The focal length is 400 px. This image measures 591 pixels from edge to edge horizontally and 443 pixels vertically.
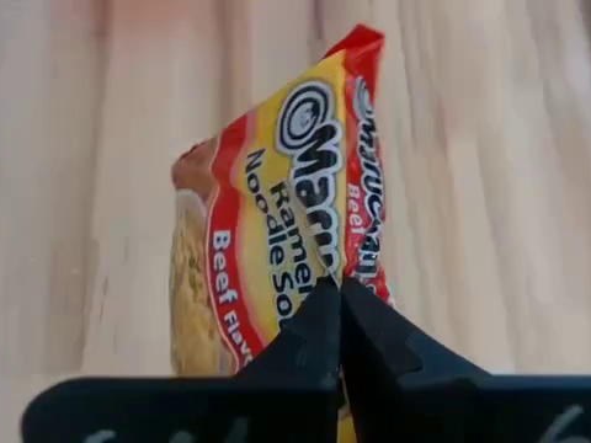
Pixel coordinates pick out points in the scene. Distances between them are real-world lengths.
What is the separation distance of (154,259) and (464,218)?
19.8cm

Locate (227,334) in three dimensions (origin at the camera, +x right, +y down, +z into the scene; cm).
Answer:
(-2.2, 3.6, 12.9)

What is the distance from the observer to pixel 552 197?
0.898 feet

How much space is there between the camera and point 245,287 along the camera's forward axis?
127 millimetres

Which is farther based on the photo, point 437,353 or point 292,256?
point 292,256

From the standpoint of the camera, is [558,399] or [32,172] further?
[32,172]

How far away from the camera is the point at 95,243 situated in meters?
0.233

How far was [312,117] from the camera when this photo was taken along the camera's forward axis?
12.1cm

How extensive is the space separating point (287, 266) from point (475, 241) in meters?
0.185

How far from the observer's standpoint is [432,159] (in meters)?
0.271

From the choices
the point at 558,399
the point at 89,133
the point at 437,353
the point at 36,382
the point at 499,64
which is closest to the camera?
the point at 558,399

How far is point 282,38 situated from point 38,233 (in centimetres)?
20.1

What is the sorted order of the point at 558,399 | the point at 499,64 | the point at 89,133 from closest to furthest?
1. the point at 558,399
2. the point at 89,133
3. the point at 499,64

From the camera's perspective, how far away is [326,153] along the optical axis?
11.4cm

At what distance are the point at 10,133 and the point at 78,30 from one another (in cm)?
8.2

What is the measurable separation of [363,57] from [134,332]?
0.187 m

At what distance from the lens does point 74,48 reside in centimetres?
26.3

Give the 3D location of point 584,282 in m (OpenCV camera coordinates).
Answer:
(0.193, 0.041, 0.260)

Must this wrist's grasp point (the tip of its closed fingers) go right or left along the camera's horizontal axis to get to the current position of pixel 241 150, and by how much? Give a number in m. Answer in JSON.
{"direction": "left", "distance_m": 0.032}

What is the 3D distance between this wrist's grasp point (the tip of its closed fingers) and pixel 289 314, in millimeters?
17

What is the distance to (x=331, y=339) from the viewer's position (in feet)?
0.229

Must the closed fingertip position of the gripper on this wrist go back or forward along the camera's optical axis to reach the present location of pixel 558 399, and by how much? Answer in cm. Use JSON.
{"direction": "back", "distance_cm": 7.4}

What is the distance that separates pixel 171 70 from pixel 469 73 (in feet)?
0.700

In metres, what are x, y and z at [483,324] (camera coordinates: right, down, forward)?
(0.117, 0.064, 0.245)

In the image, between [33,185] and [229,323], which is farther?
[33,185]

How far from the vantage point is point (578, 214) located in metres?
0.273

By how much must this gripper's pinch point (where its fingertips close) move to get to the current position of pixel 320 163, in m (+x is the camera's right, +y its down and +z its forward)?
(-0.006, -0.036, 0.006)
